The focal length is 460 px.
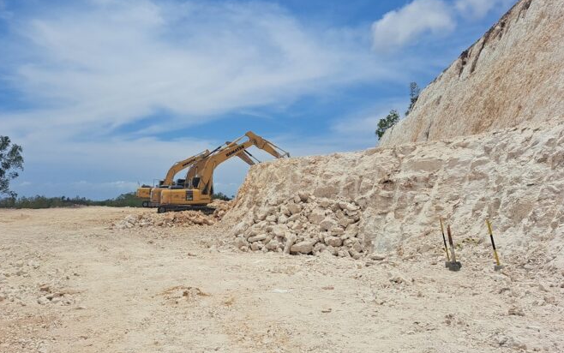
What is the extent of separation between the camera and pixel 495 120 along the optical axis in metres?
14.6

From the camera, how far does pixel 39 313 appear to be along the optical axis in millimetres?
6149

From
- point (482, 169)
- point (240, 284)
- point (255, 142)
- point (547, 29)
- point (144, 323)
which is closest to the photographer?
point (144, 323)

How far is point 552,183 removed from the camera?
8.16 m

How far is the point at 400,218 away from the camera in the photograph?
34.6 feet

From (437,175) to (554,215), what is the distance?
3.03m

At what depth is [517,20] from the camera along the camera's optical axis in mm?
16544

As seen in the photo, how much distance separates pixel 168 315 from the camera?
609 cm

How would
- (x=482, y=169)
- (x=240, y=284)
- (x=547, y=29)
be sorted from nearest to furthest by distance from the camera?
(x=240, y=284)
(x=482, y=169)
(x=547, y=29)

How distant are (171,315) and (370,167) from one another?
7.54 m

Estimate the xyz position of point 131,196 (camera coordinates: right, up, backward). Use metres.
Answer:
(-11.50, -1.54, -34.79)

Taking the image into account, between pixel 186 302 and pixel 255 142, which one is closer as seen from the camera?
pixel 186 302

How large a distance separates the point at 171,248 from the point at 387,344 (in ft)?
29.0

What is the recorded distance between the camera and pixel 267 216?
1330 cm

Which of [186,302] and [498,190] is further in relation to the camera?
[498,190]

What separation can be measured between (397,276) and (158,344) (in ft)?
13.3

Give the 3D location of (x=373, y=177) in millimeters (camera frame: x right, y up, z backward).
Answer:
(2370, -32, -11960)

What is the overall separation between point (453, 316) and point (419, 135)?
51.2 feet

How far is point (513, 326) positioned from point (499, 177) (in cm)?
460

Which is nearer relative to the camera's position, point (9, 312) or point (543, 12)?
point (9, 312)

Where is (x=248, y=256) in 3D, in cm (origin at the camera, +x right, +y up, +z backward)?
(-81, -191, -1093)

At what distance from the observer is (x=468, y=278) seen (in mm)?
7544

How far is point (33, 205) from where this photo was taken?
29402 mm
